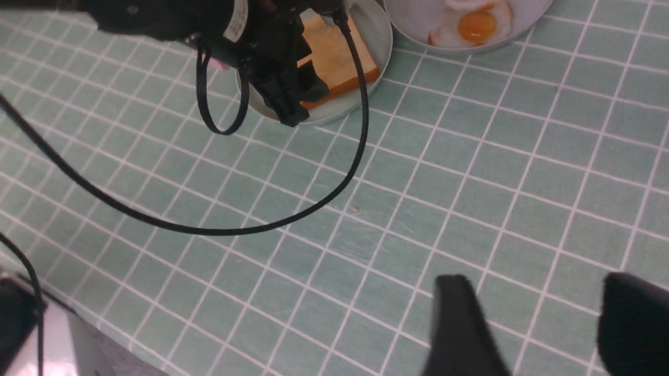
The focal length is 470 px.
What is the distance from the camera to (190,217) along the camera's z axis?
525 millimetres

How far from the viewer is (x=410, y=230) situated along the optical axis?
1.467 feet

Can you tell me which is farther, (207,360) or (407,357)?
(207,360)

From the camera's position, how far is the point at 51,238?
22.52 inches

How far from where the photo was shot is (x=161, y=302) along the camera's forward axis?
0.49m

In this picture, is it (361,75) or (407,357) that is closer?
(407,357)

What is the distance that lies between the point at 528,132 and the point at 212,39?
296mm

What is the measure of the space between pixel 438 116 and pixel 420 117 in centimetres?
1.9

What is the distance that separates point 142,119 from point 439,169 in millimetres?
385

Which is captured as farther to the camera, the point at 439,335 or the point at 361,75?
the point at 361,75

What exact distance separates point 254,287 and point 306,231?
7.5cm

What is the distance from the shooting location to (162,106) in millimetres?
606

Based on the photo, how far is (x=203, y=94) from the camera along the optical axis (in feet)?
1.31

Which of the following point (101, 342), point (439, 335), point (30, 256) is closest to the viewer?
point (439, 335)

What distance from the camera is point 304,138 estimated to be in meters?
0.52

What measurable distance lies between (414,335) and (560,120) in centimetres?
24.2

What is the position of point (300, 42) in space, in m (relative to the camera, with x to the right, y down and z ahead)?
(-0.041, -0.143, 0.441)

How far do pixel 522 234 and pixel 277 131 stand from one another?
282 millimetres

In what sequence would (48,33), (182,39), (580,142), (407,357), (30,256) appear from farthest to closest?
(48,33) → (30,256) → (580,142) → (407,357) → (182,39)

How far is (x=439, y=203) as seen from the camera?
0.45 metres

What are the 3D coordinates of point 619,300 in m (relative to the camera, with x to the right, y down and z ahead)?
(0.057, 0.022, 0.099)

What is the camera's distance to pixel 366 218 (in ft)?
1.52

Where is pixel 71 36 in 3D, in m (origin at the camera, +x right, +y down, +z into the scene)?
(-0.414, -0.244, 0.722)
